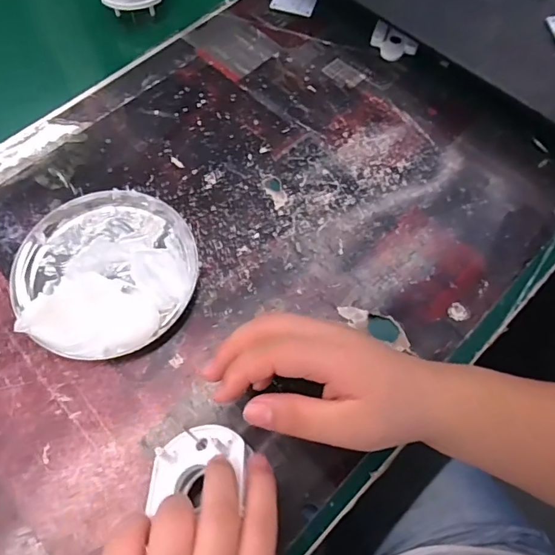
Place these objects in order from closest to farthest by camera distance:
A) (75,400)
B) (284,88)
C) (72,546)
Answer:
1. (72,546)
2. (75,400)
3. (284,88)

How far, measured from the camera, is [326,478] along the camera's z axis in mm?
289

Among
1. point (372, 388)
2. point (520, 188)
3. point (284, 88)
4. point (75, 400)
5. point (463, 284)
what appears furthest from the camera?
point (284, 88)

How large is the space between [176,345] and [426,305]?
7.01 inches

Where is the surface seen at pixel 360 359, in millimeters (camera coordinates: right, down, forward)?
(43, 42, 241)

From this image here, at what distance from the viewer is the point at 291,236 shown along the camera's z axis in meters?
0.357

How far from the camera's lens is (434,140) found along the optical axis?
39.9 centimetres

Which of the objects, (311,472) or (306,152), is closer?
(311,472)

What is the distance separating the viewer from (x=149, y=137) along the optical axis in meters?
0.395

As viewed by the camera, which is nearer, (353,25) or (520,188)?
(520,188)

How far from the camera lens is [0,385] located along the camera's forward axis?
31.0cm

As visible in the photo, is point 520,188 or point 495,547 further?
point 495,547

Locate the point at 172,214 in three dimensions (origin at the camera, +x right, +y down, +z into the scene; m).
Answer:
(-0.080, -0.048, 0.355)

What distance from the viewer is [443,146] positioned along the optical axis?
0.396 meters

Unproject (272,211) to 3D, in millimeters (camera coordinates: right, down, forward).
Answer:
(-4, -52, 367)

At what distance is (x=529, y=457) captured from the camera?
0.948 ft

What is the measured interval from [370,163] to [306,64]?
122mm

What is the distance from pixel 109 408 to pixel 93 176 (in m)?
0.187

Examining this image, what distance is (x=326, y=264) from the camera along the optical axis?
34.8 cm

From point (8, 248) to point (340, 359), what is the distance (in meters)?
0.270

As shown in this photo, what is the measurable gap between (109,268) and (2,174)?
0.132 meters

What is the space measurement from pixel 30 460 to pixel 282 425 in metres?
0.169

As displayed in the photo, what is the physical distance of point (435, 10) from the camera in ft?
1.296
